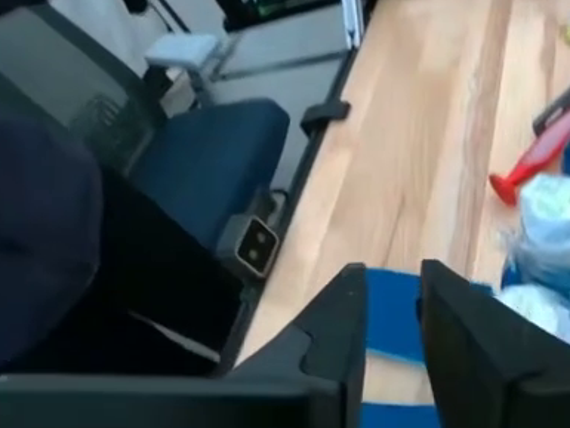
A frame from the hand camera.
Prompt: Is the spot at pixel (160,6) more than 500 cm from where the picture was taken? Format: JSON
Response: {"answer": false}

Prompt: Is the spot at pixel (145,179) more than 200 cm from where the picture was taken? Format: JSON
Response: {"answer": false}

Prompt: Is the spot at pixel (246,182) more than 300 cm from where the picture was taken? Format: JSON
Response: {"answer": false}

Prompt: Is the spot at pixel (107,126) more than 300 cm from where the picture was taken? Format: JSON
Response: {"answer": false}

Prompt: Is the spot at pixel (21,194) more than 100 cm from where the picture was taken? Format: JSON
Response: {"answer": false}

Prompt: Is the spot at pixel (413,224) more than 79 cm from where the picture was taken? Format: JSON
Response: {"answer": false}

